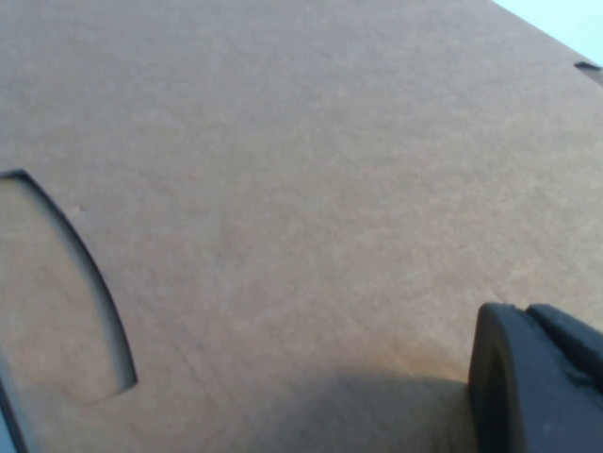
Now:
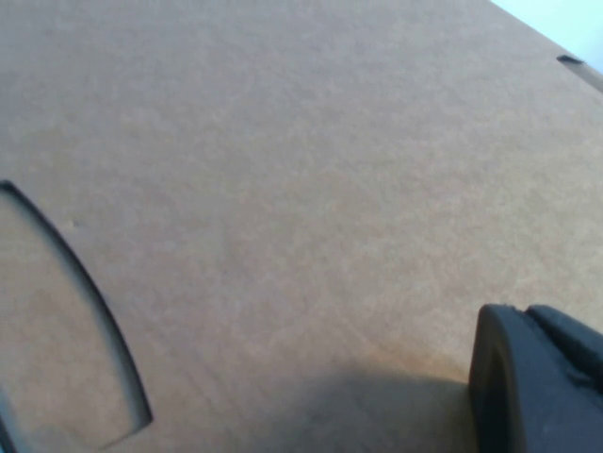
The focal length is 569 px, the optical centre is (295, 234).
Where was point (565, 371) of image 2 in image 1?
on the gripper
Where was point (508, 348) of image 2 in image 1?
on the gripper
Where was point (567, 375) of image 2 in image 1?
on the gripper
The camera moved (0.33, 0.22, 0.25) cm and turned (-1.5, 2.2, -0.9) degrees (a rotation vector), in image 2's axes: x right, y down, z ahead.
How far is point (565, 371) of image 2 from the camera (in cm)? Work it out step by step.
Match in image 1: it moves with the camera, so can't triangulate
Estimated depth ≈ 8.7 cm
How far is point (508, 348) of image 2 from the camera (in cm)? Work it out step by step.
Match in image 1: it moves with the camera, so can't triangulate
Estimated depth ≈ 9.6 cm
